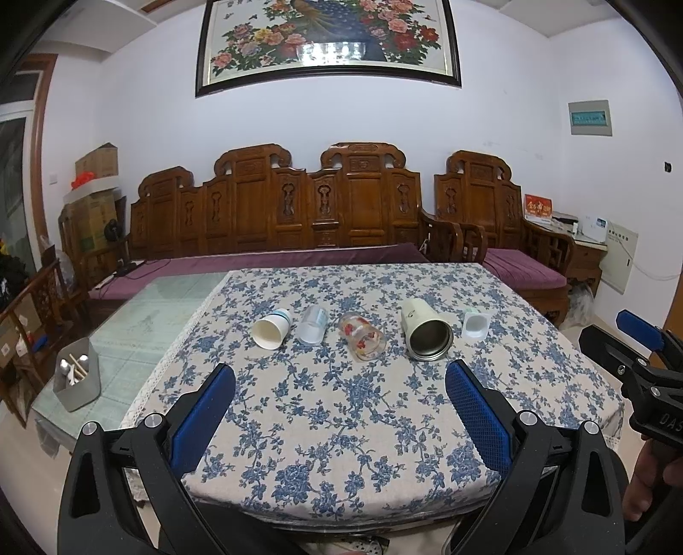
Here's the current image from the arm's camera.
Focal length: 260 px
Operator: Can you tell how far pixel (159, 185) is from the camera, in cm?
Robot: Looks like 144.0 centimetres.
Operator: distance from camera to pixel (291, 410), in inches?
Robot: 14.9 inches.
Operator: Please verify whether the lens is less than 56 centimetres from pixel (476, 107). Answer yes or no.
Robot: no
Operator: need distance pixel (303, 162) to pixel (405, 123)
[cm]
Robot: Estimated: 69.7 centimetres.
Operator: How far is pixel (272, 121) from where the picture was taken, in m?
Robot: Around 1.366 metres.
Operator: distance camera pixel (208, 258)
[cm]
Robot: 146.9 centimetres from the camera.
